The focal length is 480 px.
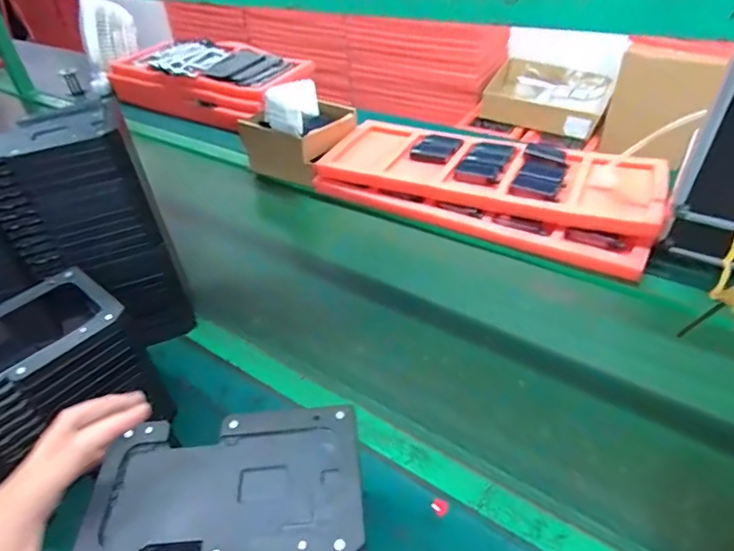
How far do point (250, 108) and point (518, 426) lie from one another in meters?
0.94

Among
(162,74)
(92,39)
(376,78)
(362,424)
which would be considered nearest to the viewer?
(362,424)

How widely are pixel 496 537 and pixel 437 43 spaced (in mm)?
2058

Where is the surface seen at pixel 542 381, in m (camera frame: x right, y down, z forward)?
(0.206, 0.125, 0.580)

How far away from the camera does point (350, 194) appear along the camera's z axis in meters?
0.89

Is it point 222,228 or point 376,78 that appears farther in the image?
point 376,78

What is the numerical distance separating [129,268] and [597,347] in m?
0.58

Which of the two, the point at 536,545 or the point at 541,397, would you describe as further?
the point at 541,397

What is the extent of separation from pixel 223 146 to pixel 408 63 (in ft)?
4.51

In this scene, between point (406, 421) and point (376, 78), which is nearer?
point (406, 421)

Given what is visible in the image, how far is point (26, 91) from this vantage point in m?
1.49

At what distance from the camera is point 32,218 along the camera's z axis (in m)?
0.48

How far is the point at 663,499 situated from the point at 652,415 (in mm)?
98

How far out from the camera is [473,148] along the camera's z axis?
894 mm

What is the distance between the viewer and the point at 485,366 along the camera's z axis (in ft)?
1.95

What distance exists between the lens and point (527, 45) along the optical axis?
6.416ft

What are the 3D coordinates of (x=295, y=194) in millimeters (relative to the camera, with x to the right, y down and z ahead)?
(-148, -166, 982)

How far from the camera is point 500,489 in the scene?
470mm

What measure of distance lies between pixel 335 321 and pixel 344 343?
0.05 metres

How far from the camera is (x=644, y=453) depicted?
19.90 inches

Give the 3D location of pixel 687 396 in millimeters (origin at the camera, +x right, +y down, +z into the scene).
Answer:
(358, 135, 559)

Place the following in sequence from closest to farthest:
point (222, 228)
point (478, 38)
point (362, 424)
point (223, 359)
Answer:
point (362, 424)
point (223, 359)
point (222, 228)
point (478, 38)

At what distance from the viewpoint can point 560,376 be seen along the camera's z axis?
590mm
